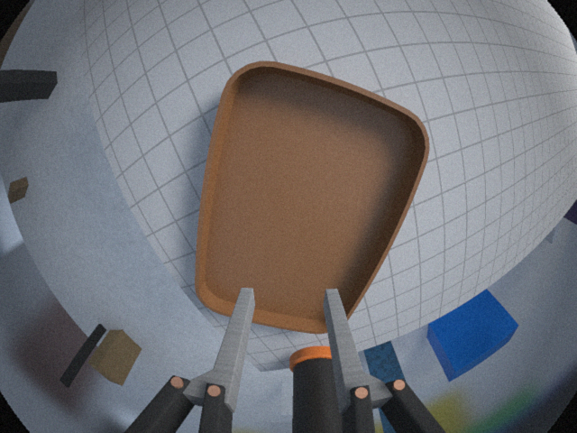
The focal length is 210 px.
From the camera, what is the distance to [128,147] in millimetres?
180

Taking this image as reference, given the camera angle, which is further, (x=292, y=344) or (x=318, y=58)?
(x=292, y=344)

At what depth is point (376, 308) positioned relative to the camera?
256mm

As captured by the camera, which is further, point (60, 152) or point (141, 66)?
point (60, 152)

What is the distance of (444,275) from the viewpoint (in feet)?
0.78

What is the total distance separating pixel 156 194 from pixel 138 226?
4.517 feet

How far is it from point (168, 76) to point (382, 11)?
0.23m

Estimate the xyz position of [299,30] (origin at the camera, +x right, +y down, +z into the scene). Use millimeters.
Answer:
(10, -172, 140)

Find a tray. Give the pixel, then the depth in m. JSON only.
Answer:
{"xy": [302, 193], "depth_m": 0.196}

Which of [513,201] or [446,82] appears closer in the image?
[446,82]

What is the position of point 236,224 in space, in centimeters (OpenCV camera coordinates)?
(-5.3, 0.8, 20.9)

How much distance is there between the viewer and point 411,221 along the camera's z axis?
0.682 feet

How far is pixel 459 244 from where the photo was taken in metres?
0.22

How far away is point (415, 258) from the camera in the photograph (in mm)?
226

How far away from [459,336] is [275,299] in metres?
2.11

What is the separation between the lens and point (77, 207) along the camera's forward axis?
3.861 feet

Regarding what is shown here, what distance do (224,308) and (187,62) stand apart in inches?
11.03

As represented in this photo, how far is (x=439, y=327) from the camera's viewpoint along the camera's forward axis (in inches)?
56.80
